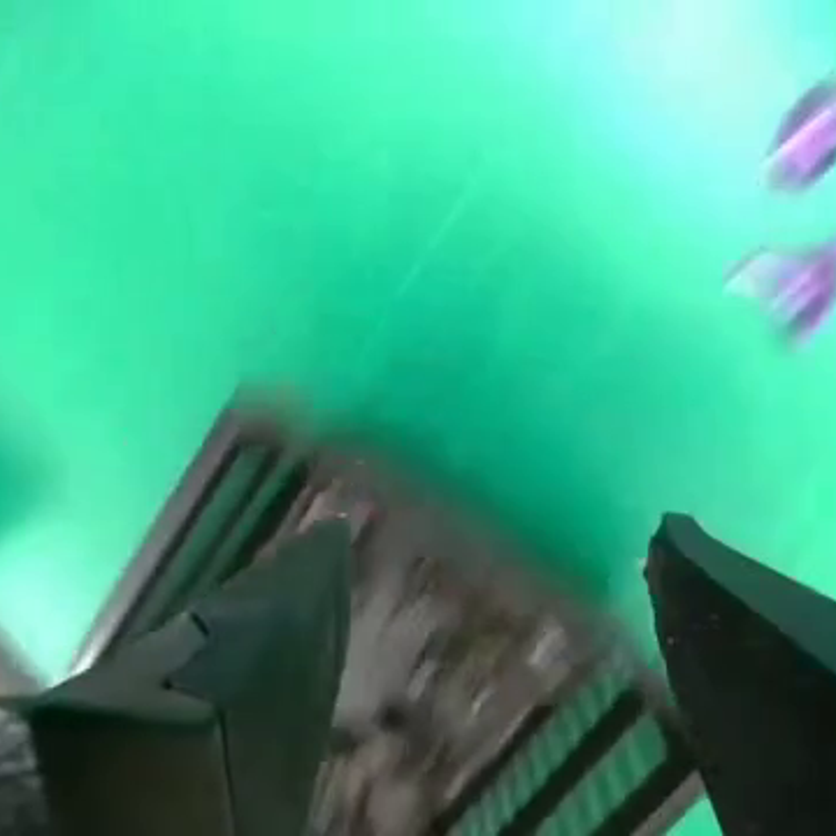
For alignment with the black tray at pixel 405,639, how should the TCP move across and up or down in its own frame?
1.8 centimetres left, 6.5 centimetres down
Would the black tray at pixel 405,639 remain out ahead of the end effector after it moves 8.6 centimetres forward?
No
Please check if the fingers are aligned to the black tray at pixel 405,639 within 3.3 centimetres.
No
